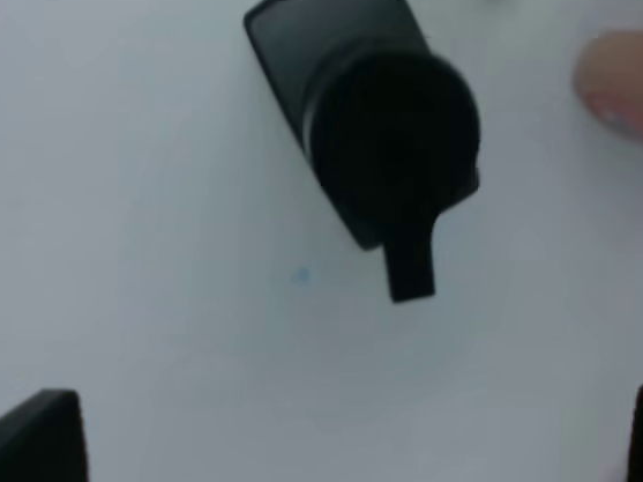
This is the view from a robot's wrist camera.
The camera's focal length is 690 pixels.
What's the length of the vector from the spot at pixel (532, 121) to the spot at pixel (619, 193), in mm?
Roughly 49 millimeters.
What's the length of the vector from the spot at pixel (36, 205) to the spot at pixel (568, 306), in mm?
Roughly 215 millimeters.
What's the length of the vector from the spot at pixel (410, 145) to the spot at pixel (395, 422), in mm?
Roughly 200 millimeters.
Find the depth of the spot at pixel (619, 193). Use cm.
About 27.9 centimeters from the camera.
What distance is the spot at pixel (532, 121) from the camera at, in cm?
26.7 centimeters.
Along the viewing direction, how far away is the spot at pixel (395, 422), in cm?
Looks like 30.2 centimeters.
